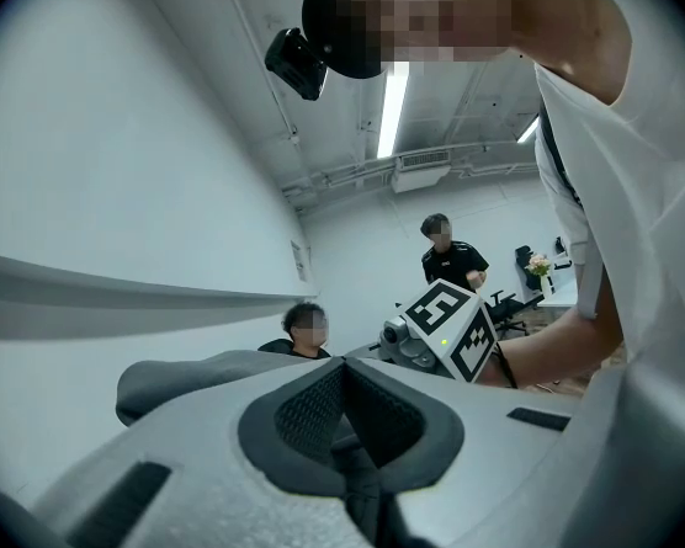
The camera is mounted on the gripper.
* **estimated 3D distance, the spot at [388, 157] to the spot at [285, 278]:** 1.92 m
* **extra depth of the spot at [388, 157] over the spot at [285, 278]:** 0.31 m
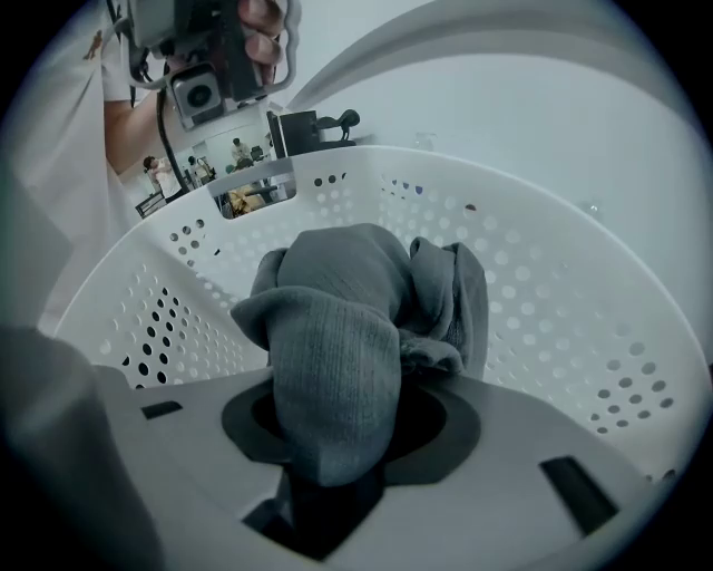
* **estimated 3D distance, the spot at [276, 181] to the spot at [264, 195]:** 0.44 m
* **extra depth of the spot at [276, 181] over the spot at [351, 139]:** 0.34 m
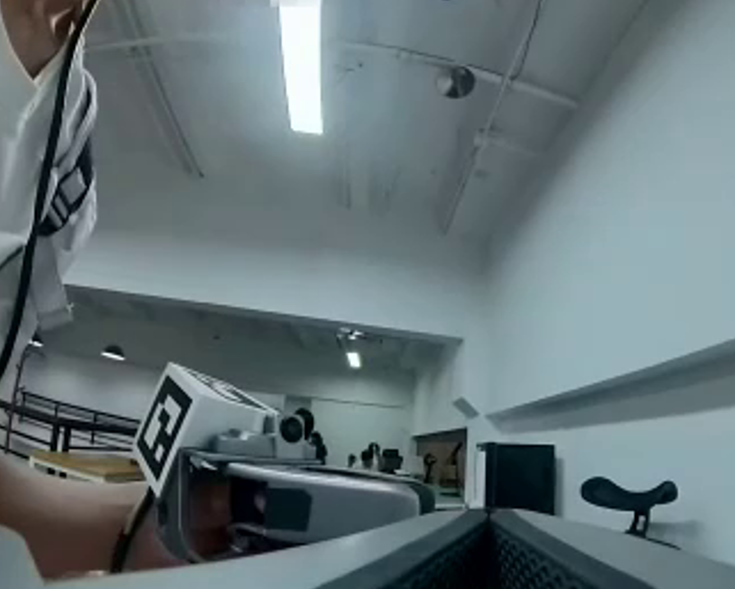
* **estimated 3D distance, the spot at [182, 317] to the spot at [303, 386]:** 2.17 m
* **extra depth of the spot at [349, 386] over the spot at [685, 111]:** 4.13 m
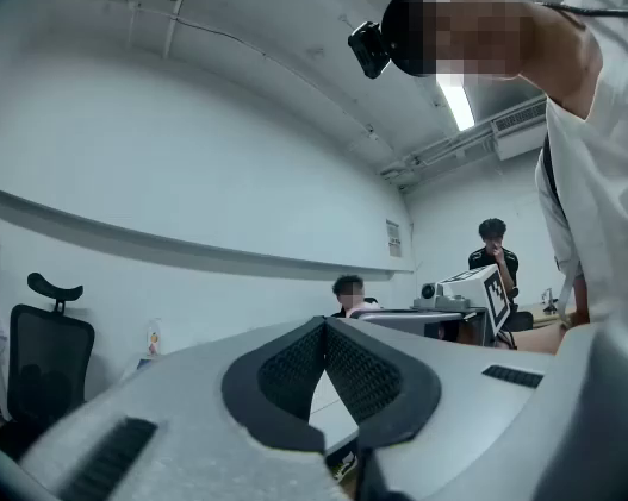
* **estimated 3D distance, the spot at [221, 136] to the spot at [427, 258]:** 3.14 m
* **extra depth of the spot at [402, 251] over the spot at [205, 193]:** 1.54 m
